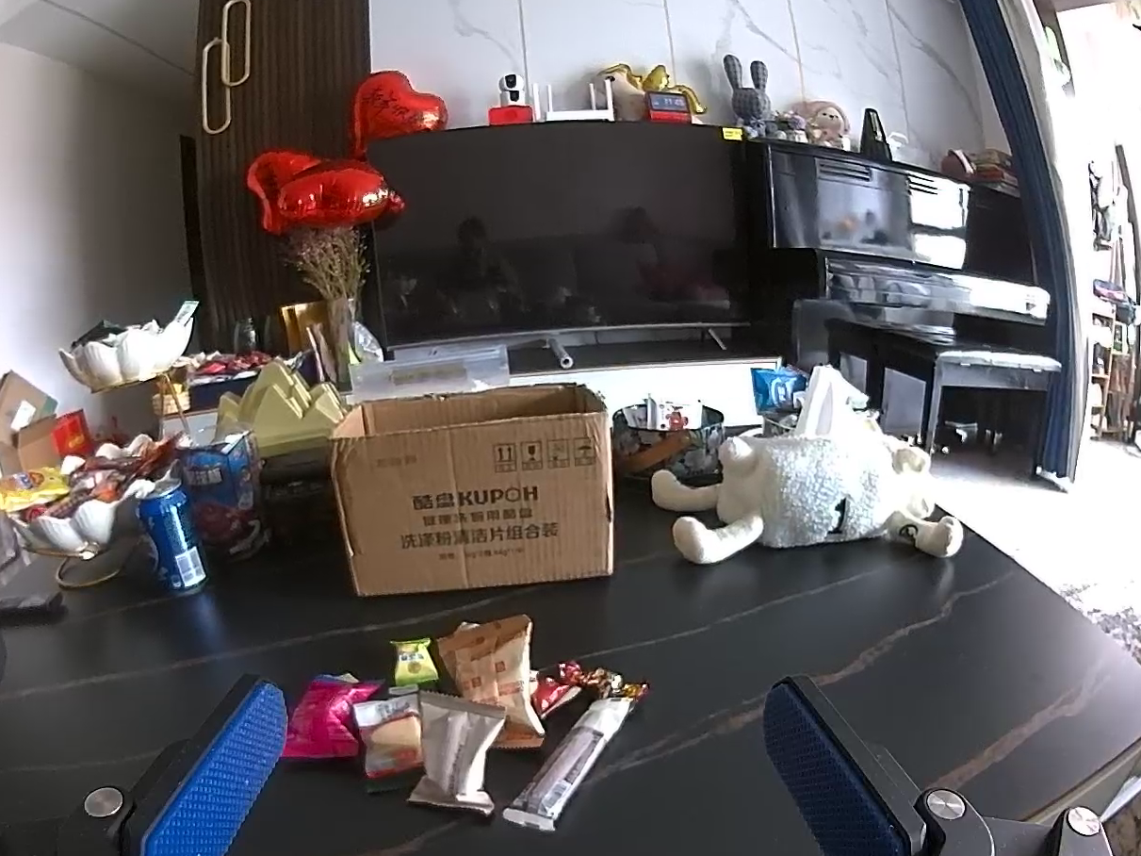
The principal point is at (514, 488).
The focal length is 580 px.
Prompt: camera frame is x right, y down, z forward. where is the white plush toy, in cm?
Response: (24.6, -1.2, 51.0)

